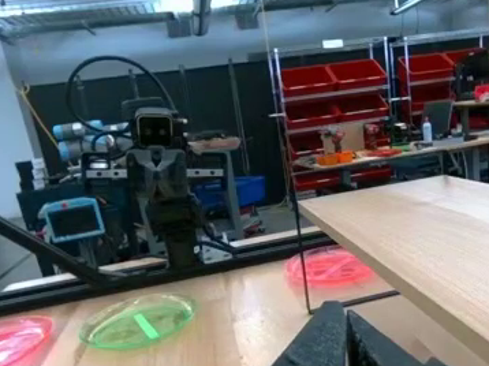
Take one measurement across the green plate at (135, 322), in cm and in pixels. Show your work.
Physical size ≈ 15.0 cm
Edge pixels: (81, 337), (194, 308)
Apparent size = √((194 - 81)² + (337 - 308)²) = 117 px
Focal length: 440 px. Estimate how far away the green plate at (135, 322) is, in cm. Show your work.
Depth = focal length × physical size / apparent size = 440 × 15.0 / 117 = 56.4 cm
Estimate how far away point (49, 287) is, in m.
0.75
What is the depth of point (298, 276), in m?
0.69
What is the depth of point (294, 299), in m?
0.61
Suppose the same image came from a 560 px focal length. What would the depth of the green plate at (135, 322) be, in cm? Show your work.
Depth = focal length × physical size / apparent size = 560 × 15.0 / 117 = 71.8 cm
